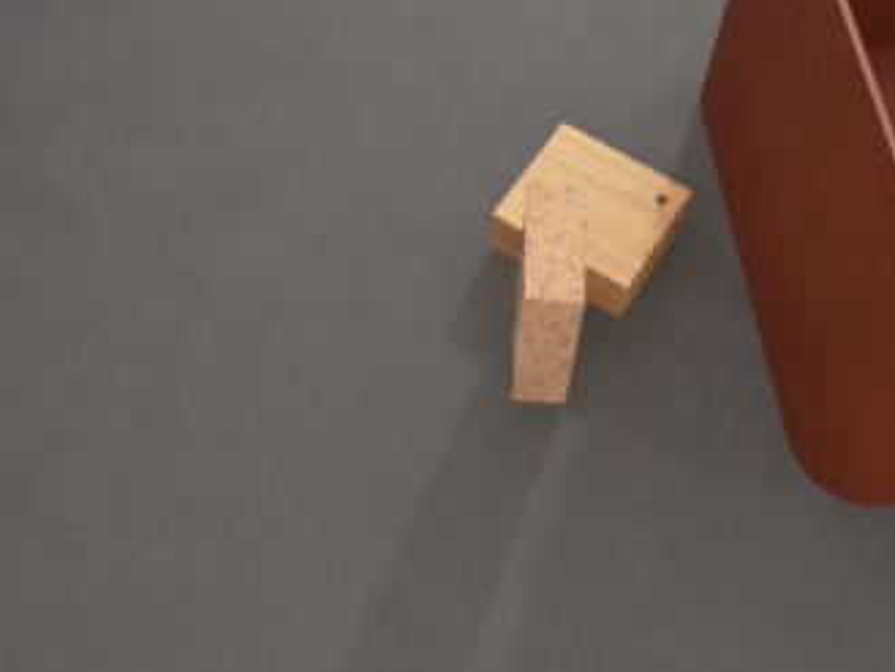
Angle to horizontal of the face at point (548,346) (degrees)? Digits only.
90
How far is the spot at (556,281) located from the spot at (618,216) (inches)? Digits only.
4.4
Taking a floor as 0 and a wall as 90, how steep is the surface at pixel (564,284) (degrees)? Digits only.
1
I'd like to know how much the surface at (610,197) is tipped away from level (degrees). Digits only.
0
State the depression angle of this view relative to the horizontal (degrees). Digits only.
63
